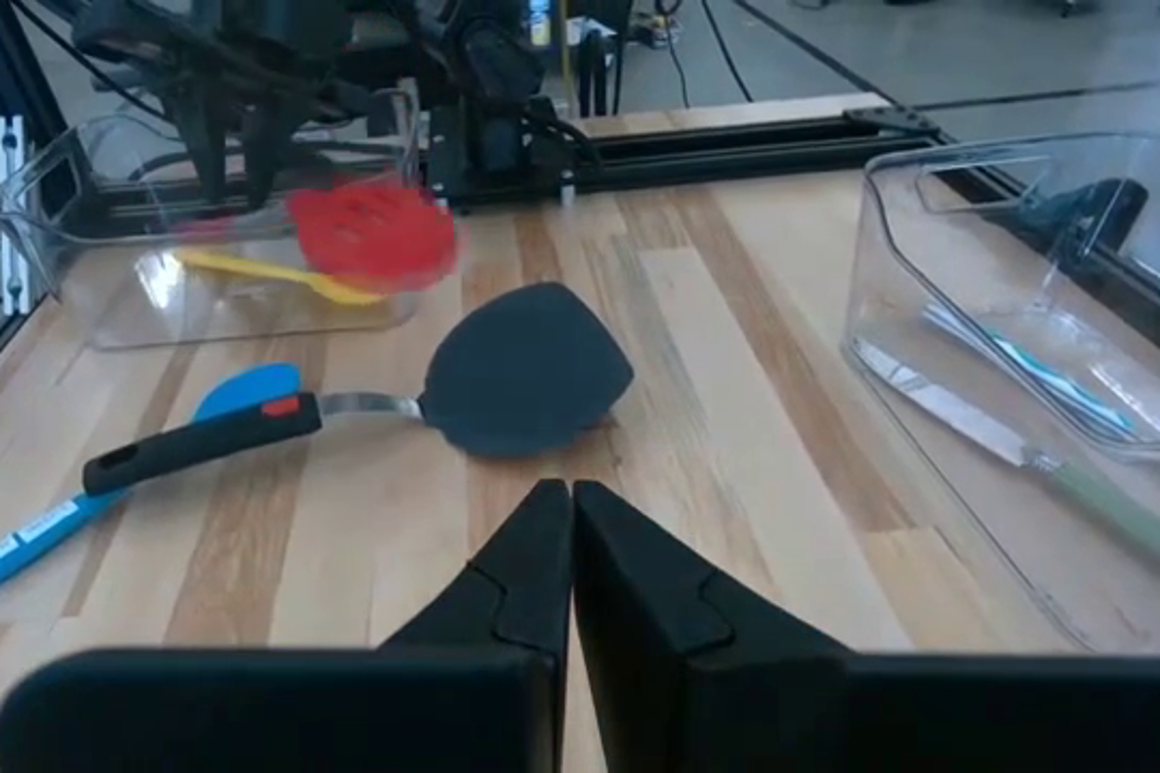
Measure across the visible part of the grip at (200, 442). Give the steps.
Real size ~ 11.7 cm
Endpoints: (83, 477), (318, 408)
Size in the image = sqrt((318 - 83)**2 + (477 - 408)**2) = 245 px
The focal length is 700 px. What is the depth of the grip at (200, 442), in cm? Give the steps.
Distance from the camera = focal length * real size / size in the image = 700 * 11.7 / 245 = 33.4 cm
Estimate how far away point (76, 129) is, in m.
0.554
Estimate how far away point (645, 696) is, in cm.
6.5
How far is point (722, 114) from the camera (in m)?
0.690
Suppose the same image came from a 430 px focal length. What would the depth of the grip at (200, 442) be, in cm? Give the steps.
Distance from the camera = focal length * real size / size in the image = 430 * 11.7 / 245 = 20.5 cm
